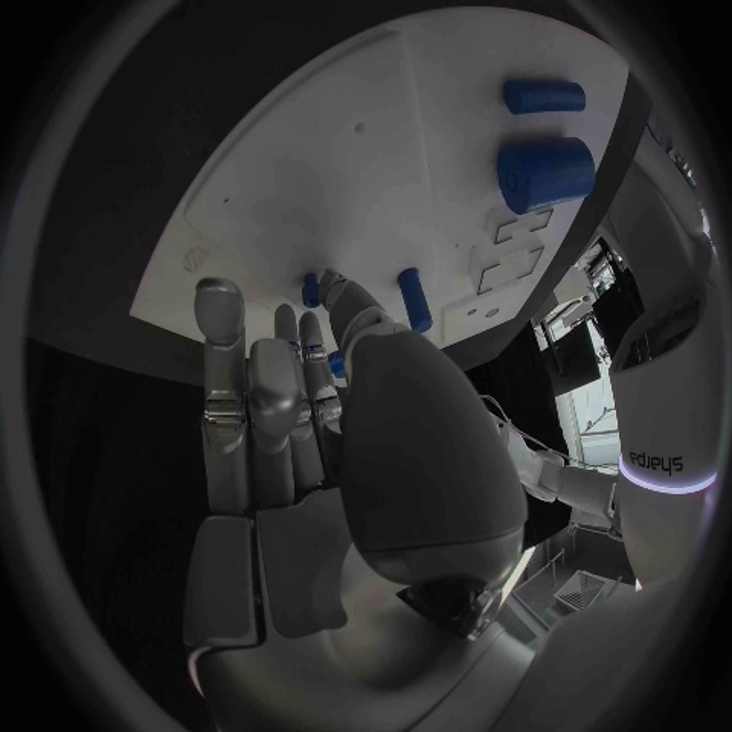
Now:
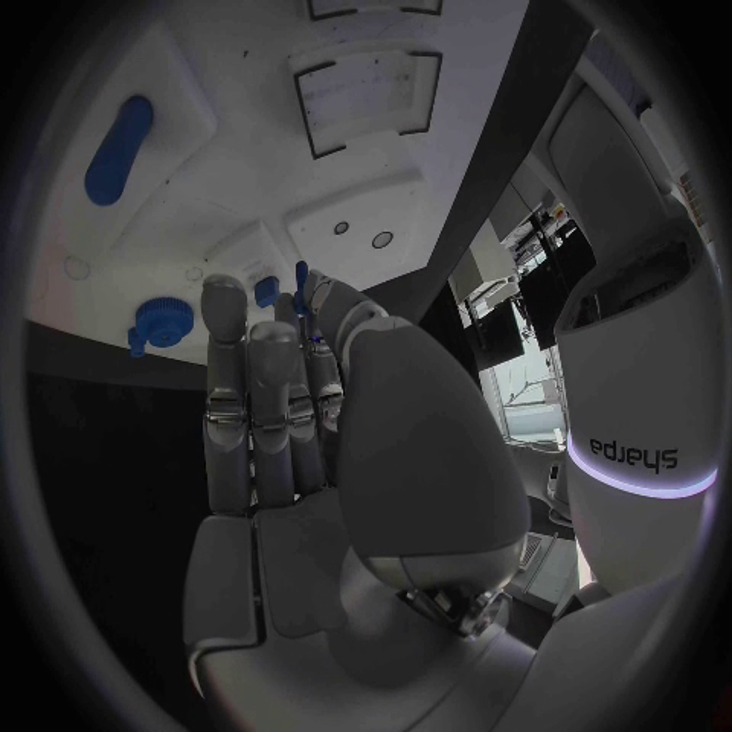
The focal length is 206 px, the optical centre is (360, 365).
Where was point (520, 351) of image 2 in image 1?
[596, 375]
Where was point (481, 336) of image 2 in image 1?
[557, 359]
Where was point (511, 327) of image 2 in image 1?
[586, 349]
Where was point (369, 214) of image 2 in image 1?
[488, 301]
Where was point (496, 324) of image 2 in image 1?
[572, 346]
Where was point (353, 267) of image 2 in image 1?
[469, 326]
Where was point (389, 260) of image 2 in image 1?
[492, 319]
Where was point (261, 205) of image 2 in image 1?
[435, 303]
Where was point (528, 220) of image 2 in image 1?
[597, 242]
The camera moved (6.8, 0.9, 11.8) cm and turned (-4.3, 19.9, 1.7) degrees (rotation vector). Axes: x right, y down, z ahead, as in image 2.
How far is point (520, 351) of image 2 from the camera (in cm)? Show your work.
Same point in image 1: (596, 375)
Lens distortion: too large to triangulate
Depth by eye ≈ 121.4 cm
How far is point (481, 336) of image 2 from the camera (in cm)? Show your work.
Same point in image 1: (557, 359)
Lens distortion: too large to triangulate
Depth by eye ≈ 140.9 cm
